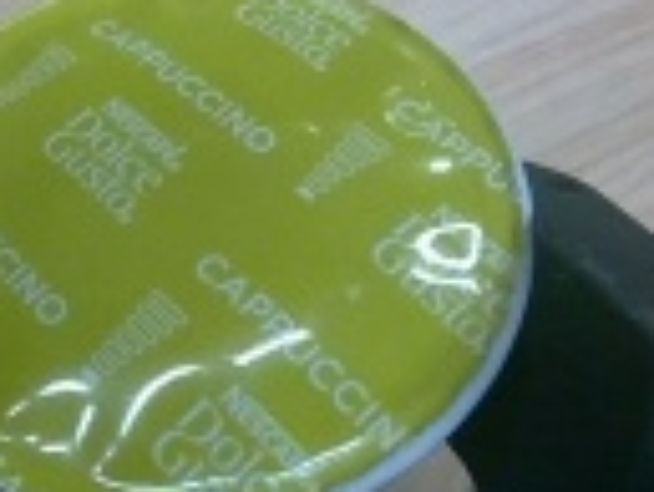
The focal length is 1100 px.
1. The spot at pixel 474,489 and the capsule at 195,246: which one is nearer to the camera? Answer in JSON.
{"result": "capsule at 195,246"}
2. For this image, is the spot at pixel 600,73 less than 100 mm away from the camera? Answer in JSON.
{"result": false}
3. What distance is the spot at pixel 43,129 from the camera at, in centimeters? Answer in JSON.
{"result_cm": 9.1}
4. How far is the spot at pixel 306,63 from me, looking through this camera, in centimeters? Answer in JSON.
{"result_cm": 9.6}
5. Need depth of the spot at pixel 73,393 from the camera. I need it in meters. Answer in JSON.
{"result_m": 0.081}
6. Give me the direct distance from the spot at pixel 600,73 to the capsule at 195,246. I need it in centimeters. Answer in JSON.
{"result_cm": 8.6}
